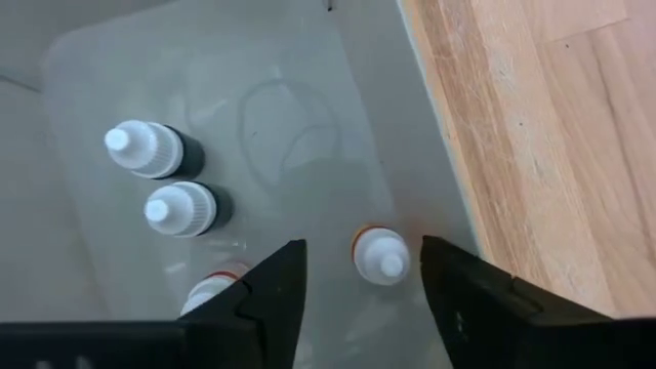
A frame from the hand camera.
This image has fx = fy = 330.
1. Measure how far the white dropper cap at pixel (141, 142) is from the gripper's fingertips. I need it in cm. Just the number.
7.3
